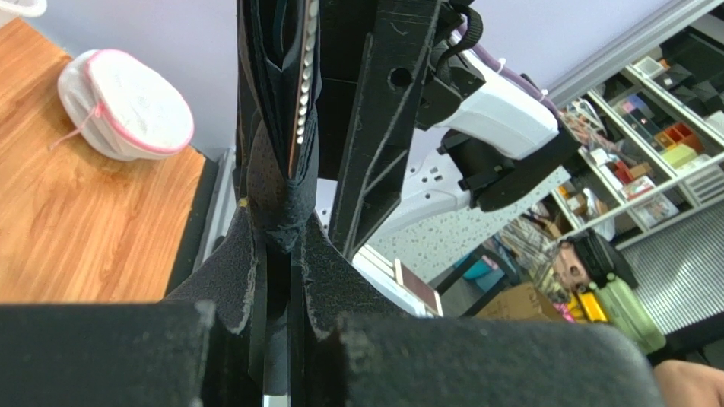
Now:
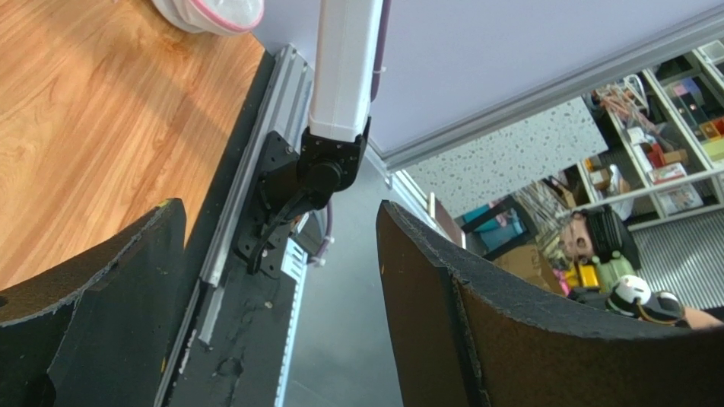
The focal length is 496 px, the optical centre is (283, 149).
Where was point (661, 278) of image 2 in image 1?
[660, 293]
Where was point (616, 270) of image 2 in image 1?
[614, 292]
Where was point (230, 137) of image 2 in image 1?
[178, 250]
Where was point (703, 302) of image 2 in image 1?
[707, 309]
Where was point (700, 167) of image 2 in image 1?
[666, 177]
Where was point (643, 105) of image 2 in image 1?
[598, 126]
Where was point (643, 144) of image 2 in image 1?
[608, 164]
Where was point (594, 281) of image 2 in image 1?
[597, 309]
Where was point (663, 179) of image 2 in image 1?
[635, 193]
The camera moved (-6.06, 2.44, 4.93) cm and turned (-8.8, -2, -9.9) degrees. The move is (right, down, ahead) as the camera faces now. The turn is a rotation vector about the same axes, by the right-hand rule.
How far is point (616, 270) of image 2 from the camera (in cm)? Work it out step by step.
Same point in image 1: (614, 292)
Lens distortion: small
Without the rotation = (614, 292) rotated by (8.8, 2, 9.9) degrees = (603, 270)
Parallax in x = 603 − 616 = -13 px
Pixels from centre = 603 − 283 = 320 px
Depth = (focal length × move right − pixels from centre × move ahead) ÷ parallax = (496 × (-6.06) − 320 × 4.93) ÷ (-13) = (-3005.76 − 1577.6) ÷ (-13) = -4583.36 ÷ (-13) = 352.6 cm
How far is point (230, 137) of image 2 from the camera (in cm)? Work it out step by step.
Same point in image 1: (178, 250)
Lens distortion: small
Without the rotation = (178, 250) rotated by (8.8, 2, 9.9) degrees = (189, 155)
Parallax in x = 189 − 230 = -41 px
Pixels from centre = 189 − 283 = -94 px
Depth = (focal length × move right − pixels from centre × move ahead) ÷ parallax = (496 × (-6.06) − (-94) × 4.93) ÷ (-41) = (-3005.76 − (-463.42)) ÷ (-41) = -2542.34 ÷ (-41) = 62.0 cm
